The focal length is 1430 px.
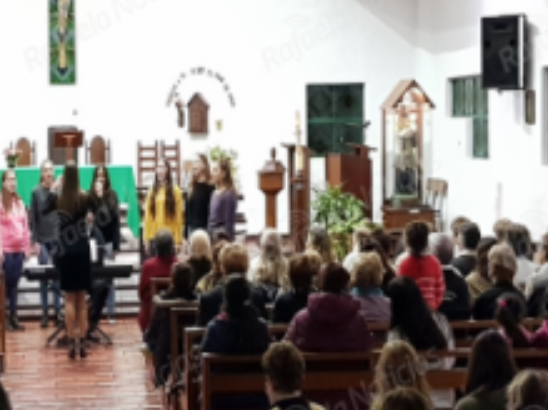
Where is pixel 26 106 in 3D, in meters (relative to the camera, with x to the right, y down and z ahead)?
(-3.37, -1.35, 19.37)

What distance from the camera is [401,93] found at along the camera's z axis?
16.3m

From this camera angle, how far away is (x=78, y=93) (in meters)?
19.5

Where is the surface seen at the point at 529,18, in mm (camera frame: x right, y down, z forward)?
(2662, -1962, 15609)

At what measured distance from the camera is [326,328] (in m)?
7.15

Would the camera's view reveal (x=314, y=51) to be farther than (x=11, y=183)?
Yes

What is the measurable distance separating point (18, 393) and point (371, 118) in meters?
10.5

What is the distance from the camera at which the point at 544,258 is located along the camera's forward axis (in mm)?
9617

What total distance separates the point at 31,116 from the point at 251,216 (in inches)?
130

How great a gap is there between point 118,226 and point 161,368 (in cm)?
427

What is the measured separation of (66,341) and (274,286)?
4.17 meters

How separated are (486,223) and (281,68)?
13.3ft

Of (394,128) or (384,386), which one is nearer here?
(384,386)

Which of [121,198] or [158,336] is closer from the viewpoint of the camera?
[158,336]

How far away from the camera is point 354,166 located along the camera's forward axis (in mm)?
17251

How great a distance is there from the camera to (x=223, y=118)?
64.4ft

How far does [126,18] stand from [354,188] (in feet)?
14.3

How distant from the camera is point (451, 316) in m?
8.45

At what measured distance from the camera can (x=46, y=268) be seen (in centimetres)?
1284

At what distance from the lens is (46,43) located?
63.4 feet

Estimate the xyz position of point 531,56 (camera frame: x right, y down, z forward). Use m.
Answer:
(2.66, -1.55, 15.42)

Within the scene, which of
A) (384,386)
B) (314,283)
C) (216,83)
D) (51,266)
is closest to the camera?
(384,386)

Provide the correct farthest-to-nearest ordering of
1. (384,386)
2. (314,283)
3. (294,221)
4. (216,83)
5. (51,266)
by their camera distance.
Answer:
(216,83) → (294,221) → (51,266) → (314,283) → (384,386)
